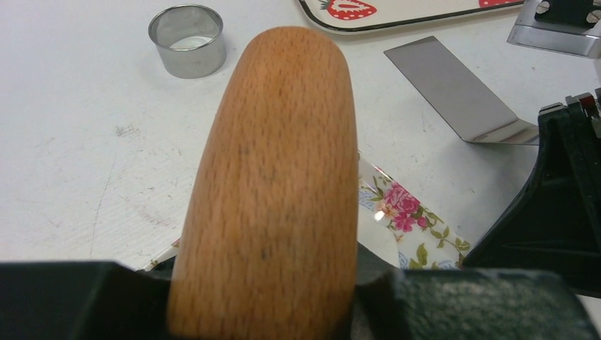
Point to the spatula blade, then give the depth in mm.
(454, 91), 315 mm

